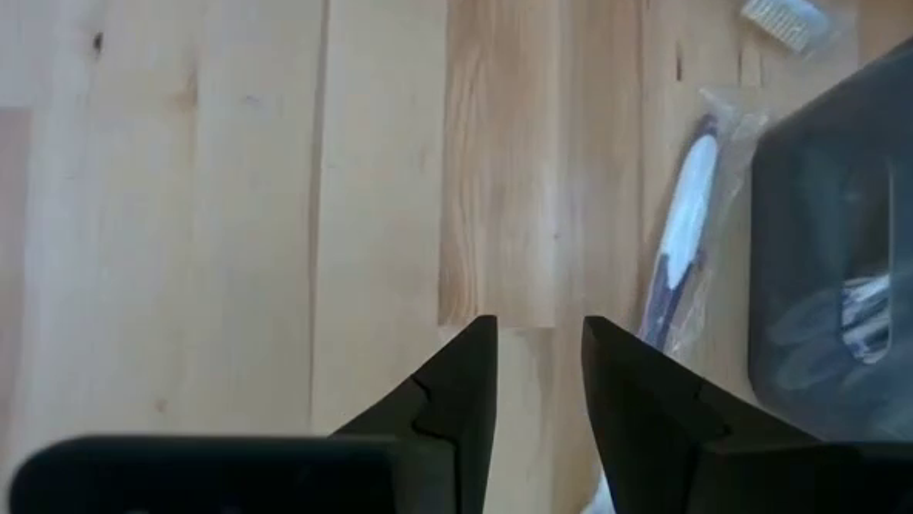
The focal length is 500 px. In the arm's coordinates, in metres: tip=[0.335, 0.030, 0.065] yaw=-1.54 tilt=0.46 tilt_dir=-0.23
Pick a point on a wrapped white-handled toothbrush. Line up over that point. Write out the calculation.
Wrapped white-handled toothbrush: at (683, 235)
Where the gripper would land: (495, 318)
Offset right in the picture ≈ 0.071 m
Offset up in the picture ≈ 0.032 m
Picture right, in the arm's axes = (cos(yaw), sin(yaw)) = (cos(-1.54), sin(-1.54)) = (0.031, -1.000)
Picture up, in the arm's axes = (-sin(yaw), cos(yaw)) = (1.000, 0.031)
Move = offset right · picture right + offset up · picture up = 0.071 · (0.031, -1.000) + 0.032 · (1.000, 0.031) = (0.034, -0.070) m
New position = tip + move = (0.335, 0.030) + (0.034, -0.070) = (0.369, -0.040) m
Length of the move = √(0.034² + (-0.070)²) = 0.078 m
Lined up already (within 0.02 m)? 0.078 ≥ 0.02, so no
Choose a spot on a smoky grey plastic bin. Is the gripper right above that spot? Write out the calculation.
Smoky grey plastic bin: at (872, 235)
Where the gripper would land: (495, 318)
Offset right in the picture ≈ 0.105 m
Offset up in the picture ≈ 0.027 m
Picture right, in the arm's axes = (cos(yaw), sin(yaw)) = (cos(-1.54), sin(-1.54)) = (0.031, -1.000)
Picture up, in the arm's axes = (-sin(yaw), cos(yaw)) = (1.000, 0.031)
Move = offset right · picture right + offset up · picture up = 0.105 · (0.031, -1.000) + 0.027 · (1.000, 0.031) = (0.030, -0.104) m
New position = tip + move = (0.335, 0.030) + (0.030, -0.104) = (0.365, -0.074) m
Length of the move = √(0.030² + (-0.104)²) = 0.108 m
Lined up (within 0.02 m)? 0.108 ≥ 0.02, so no
